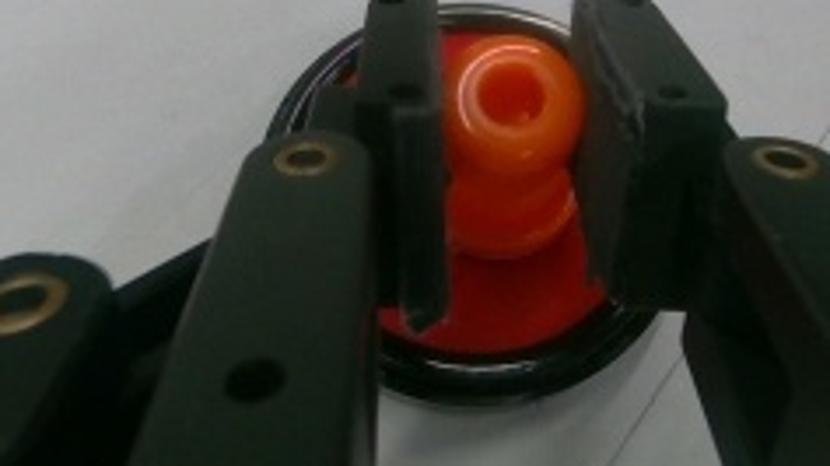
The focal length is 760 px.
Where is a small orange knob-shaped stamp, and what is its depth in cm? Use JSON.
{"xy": [516, 96], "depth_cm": 10.3}
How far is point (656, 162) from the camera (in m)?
0.08
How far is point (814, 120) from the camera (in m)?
0.14
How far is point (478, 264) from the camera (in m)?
0.11
